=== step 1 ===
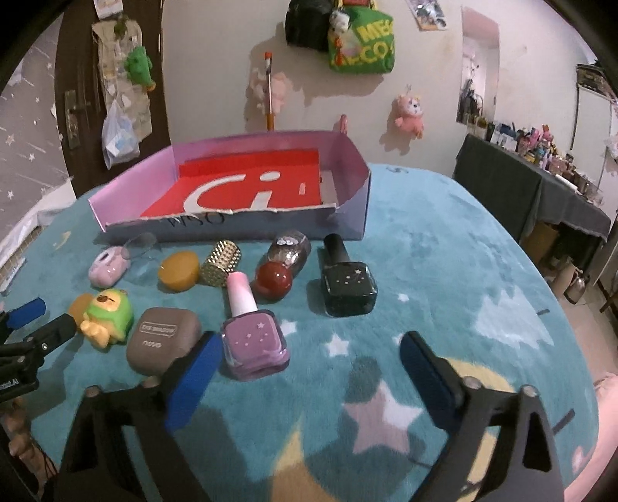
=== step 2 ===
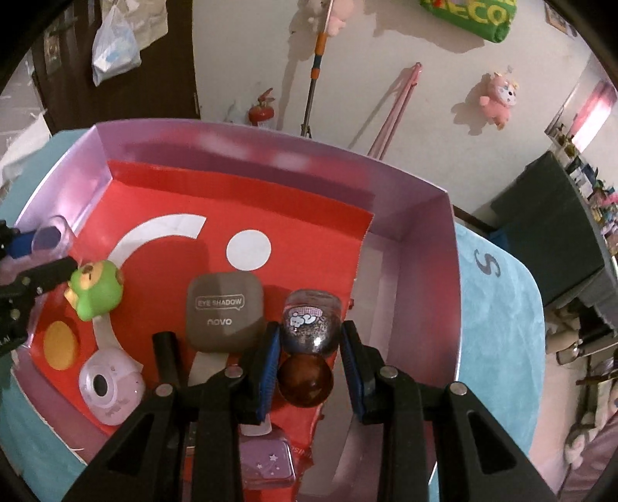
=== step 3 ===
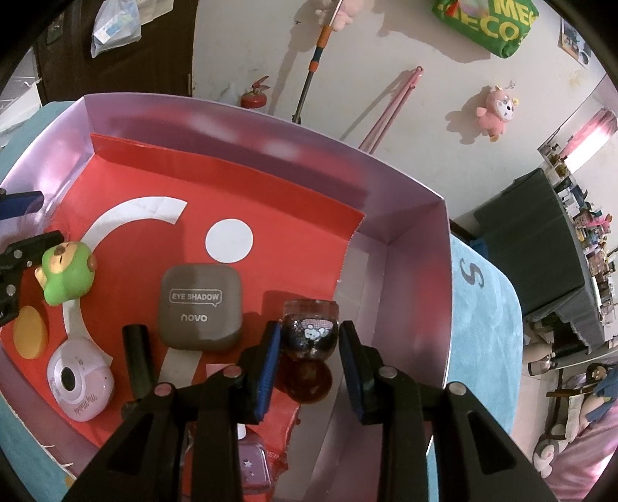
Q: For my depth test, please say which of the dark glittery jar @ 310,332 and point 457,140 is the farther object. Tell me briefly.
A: Point 457,140 is the more distant one.
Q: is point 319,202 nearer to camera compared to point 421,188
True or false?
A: False.
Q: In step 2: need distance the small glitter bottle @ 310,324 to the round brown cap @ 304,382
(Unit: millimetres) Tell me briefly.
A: Just about 27 millimeters.
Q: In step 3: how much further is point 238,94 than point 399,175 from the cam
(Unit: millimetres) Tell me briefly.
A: My estimate is 825 millimeters.
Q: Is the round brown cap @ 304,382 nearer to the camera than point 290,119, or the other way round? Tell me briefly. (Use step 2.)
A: That would be the round brown cap @ 304,382.
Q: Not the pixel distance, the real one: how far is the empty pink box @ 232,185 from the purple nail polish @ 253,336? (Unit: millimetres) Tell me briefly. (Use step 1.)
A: Looks like 273 millimeters.
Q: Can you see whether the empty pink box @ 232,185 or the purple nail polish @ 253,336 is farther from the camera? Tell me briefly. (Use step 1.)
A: The more distant is the empty pink box.
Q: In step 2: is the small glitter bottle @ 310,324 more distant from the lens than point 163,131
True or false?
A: False.
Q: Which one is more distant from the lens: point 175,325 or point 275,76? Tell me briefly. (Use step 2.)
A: Farther: point 275,76
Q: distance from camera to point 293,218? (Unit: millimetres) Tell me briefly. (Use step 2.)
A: Close to 172 millimeters.
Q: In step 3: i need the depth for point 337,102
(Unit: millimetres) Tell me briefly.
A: 886 millimeters or so.
